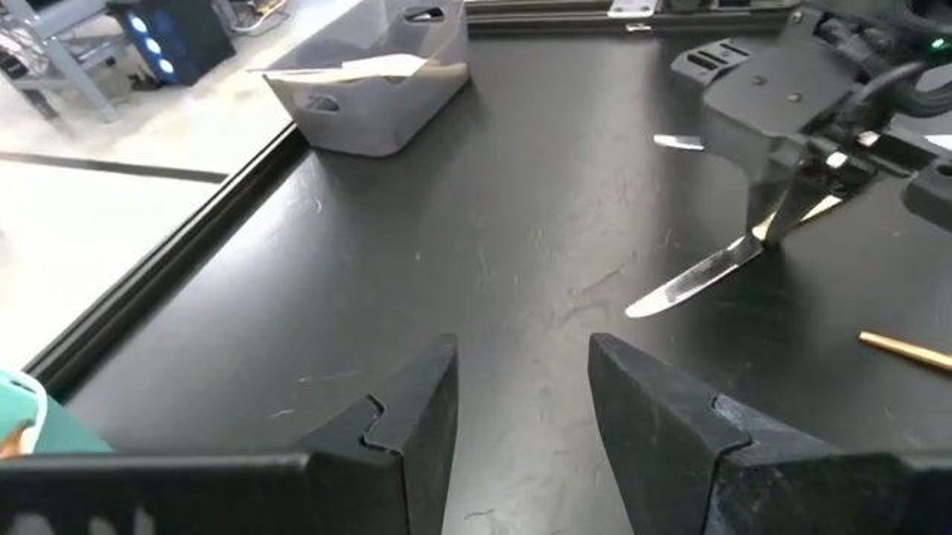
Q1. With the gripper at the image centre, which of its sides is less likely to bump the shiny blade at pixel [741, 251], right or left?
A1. left

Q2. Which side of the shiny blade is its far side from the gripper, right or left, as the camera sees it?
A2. right

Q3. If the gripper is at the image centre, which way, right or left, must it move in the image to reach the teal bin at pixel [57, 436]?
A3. left

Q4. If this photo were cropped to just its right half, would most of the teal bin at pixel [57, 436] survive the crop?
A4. no

